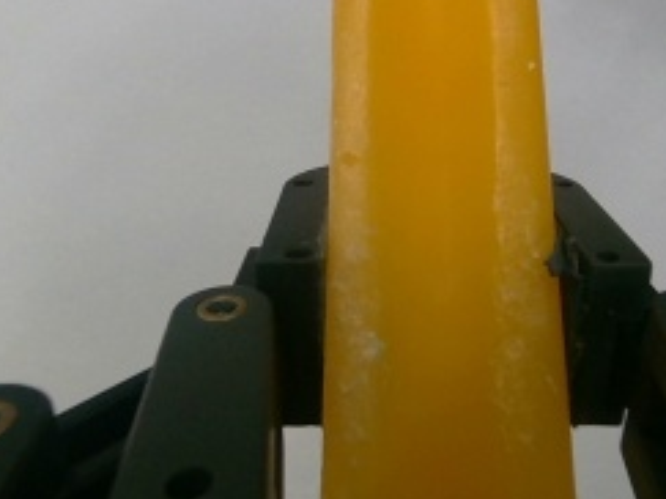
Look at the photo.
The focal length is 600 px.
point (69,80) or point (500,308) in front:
point (500,308)
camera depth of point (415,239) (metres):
0.079
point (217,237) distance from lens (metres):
0.227
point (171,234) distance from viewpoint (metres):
0.228
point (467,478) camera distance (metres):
0.070
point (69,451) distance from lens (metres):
0.070
